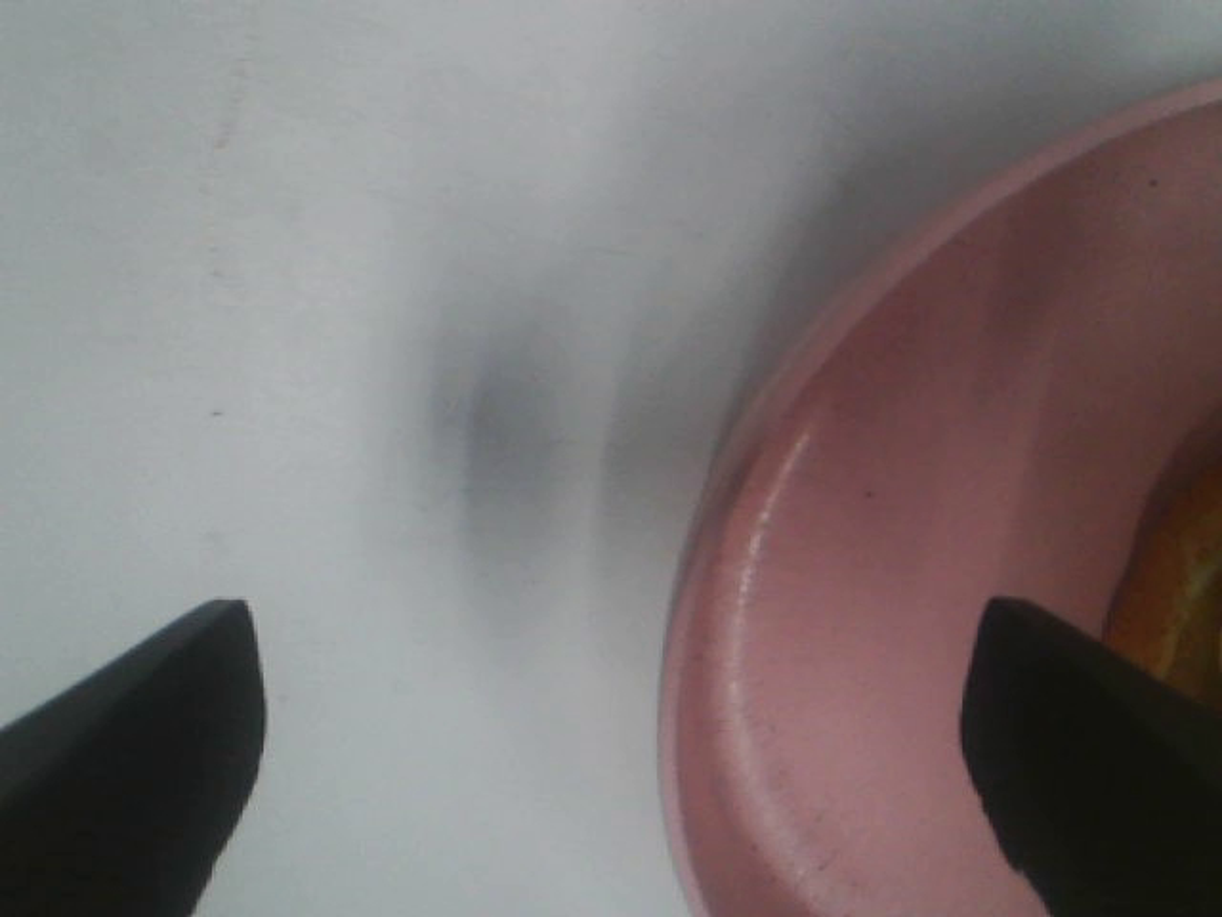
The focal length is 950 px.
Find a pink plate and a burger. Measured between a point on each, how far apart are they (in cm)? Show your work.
Pink plate: at (896, 575), depth ≈ 18.4 cm
Burger: at (1175, 591), depth ≈ 18.0 cm
Difference in the image plane ≈ 5.0 cm
Depth difference = 18.4 - 18.0 = 0.4 cm
Straight-line distance = √(difference in the image plane² + depth difference²) = √(5.0² + 0.4²) = 5.0 cm
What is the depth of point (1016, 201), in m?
0.167
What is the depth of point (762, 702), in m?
0.189
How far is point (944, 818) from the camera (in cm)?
19.8
